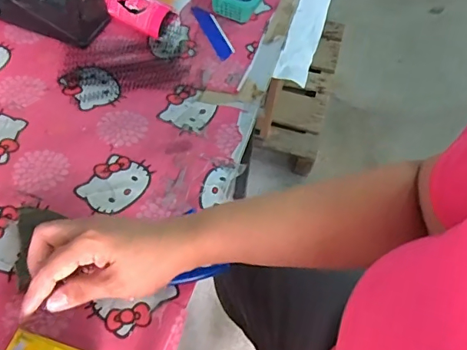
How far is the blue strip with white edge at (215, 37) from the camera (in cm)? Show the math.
Endpoints: (197, 7), (228, 58)
Physical size ≈ 9.9 cm
Apparent size = √((228 − 197)² + (58 − 7)²) = 60 px
Focal length ≈ 470 px
Depth = focal length × physical size / apparent size = 470 × 9.9 / 60 = 77.5 cm
